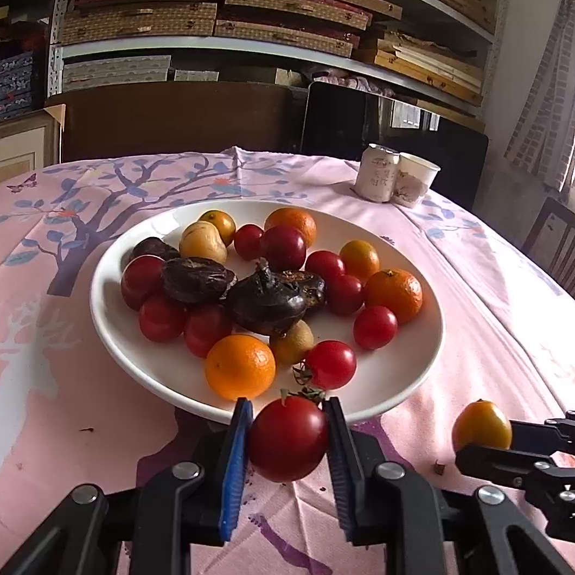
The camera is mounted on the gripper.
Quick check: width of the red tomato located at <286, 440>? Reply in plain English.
2.5 centimetres
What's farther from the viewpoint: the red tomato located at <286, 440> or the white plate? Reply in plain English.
The white plate is the farther one.
